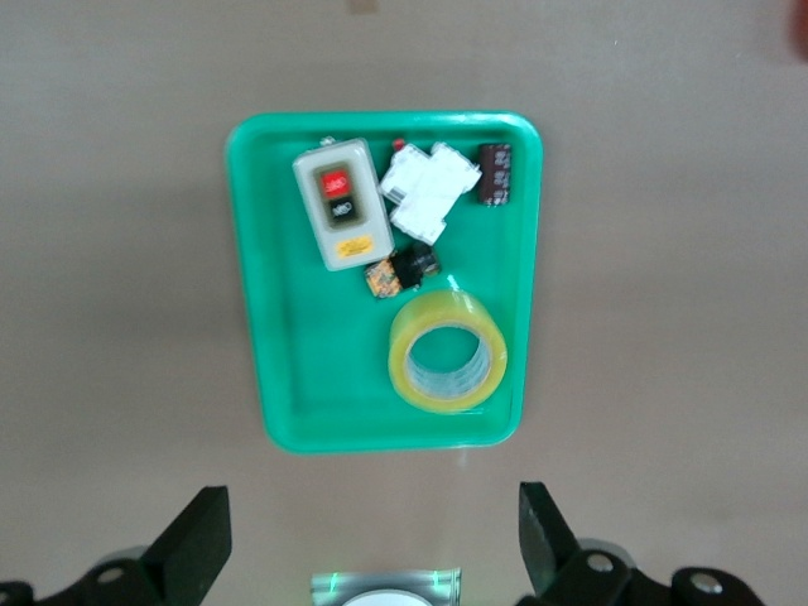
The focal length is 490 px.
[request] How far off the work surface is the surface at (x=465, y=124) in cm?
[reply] 2.2 cm
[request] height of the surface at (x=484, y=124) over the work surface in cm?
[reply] 2.3 cm
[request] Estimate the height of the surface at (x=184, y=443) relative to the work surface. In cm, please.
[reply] 0.0 cm
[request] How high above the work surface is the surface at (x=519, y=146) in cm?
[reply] 2.3 cm
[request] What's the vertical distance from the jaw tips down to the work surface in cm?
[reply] 31.8 cm
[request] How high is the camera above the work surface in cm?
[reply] 44.7 cm
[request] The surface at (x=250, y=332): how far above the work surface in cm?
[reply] 2.0 cm
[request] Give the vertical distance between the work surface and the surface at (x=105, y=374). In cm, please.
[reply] 0.0 cm
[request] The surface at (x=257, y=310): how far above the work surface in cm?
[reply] 2.0 cm
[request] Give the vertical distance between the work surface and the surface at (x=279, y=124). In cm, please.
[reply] 2.0 cm
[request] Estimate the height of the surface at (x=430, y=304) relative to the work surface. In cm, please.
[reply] 2.6 cm
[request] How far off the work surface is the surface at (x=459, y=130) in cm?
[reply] 1.5 cm
